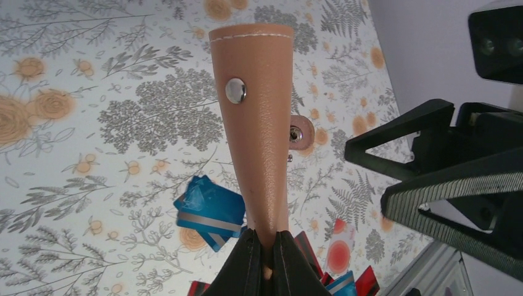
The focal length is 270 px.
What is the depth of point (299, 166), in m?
0.42
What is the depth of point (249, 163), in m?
0.07
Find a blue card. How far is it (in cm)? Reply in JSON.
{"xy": [211, 212], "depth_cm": 33.6}
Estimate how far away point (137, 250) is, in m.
0.29
